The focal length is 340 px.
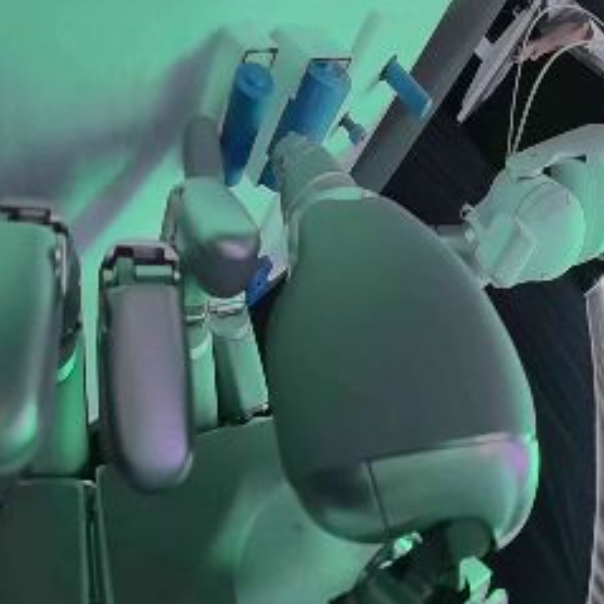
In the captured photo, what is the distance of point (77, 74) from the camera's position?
2.88 inches

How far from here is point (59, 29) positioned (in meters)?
0.060

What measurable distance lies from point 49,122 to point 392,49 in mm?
239

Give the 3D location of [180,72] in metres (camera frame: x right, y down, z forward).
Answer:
(-0.043, -0.064, 0.104)

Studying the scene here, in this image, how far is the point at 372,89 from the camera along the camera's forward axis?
0.249 metres

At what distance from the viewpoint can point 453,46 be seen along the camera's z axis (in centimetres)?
40.1

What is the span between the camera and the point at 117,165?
113 mm

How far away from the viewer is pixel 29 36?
5.4cm

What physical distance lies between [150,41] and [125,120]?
0.083ft

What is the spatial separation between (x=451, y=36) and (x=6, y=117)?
46.0cm

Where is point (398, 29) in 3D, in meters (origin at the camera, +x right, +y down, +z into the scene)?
(0.075, -0.157, 0.212)

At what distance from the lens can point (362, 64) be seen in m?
0.198

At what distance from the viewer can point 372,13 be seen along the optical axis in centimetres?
17.2

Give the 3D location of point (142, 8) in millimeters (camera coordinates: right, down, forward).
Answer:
(-45, -65, 74)

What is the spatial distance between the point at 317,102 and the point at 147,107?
7.3 cm

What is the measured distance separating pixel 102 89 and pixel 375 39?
0.574ft

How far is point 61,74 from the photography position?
6.9 centimetres

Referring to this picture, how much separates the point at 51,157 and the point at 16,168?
0.012 meters
